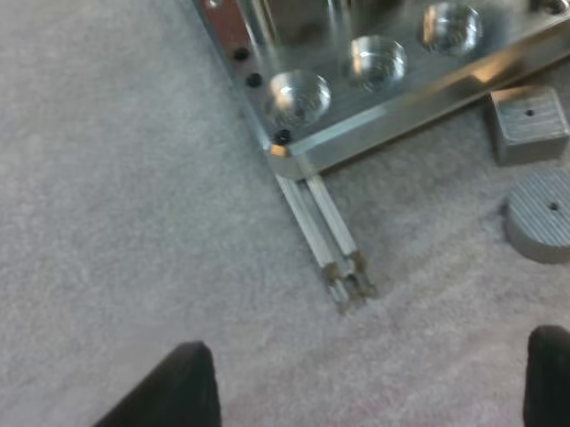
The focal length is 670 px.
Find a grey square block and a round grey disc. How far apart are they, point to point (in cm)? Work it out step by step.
Grey square block: pixel (529, 124), depth ≈ 41.0 cm
Round grey disc: pixel (551, 206), depth ≈ 38.7 cm
Offset across the image ≈ 4.9 cm
Depth offset = 41.0 − 38.7 = 2.3 cm
Straight-line distance = √(offset across the image² + depth offset²) = √(4.9² + 2.3²) = 5.4 cm
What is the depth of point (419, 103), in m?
0.404
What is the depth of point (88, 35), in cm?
51.4
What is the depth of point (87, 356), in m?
0.402
